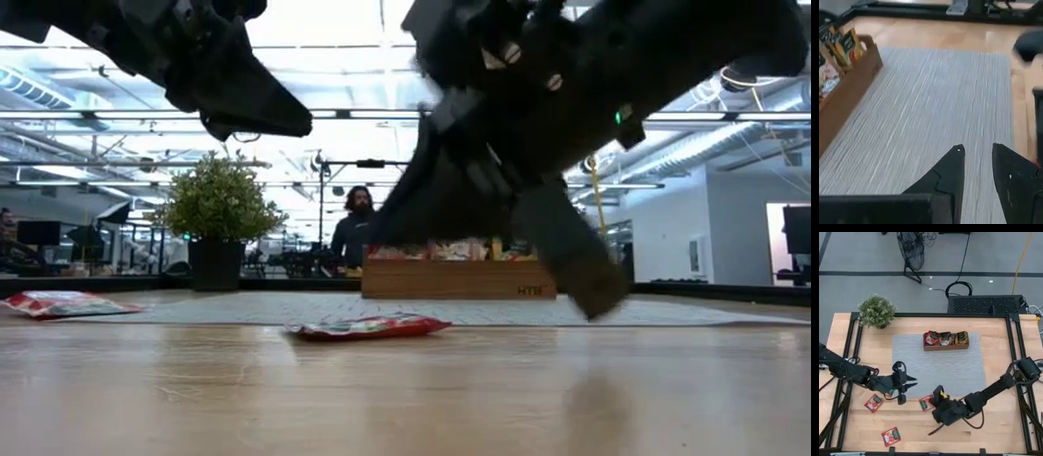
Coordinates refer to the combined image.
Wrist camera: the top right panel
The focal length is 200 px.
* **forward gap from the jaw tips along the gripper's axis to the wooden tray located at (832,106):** 0.17 meters.
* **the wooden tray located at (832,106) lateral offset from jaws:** 0.18 meters left.
